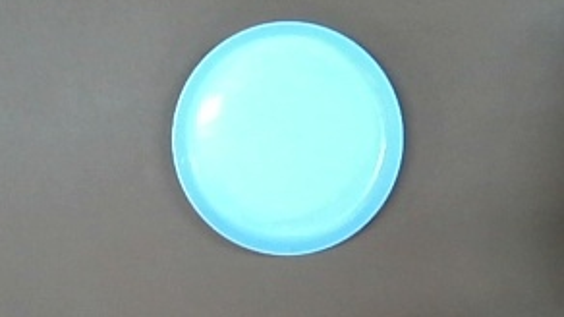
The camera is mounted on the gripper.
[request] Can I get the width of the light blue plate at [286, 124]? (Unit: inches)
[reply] about 7.3 inches
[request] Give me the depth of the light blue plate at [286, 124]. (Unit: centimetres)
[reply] about 61.1 centimetres
